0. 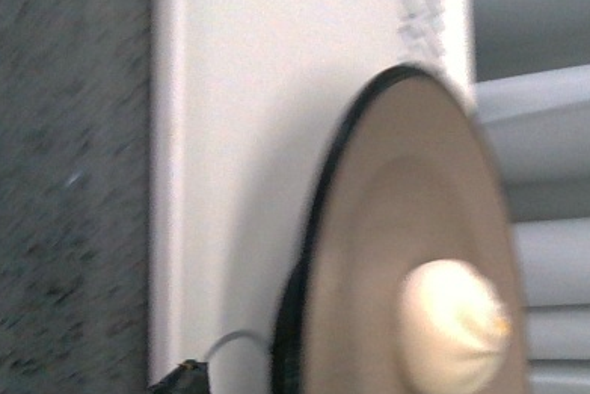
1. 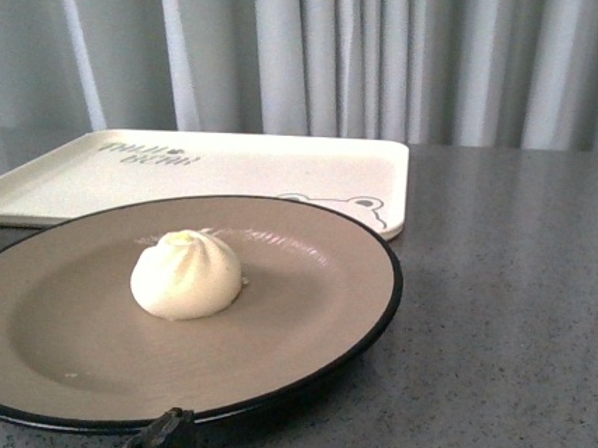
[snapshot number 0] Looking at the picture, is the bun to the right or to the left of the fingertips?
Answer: right
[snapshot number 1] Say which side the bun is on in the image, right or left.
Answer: left
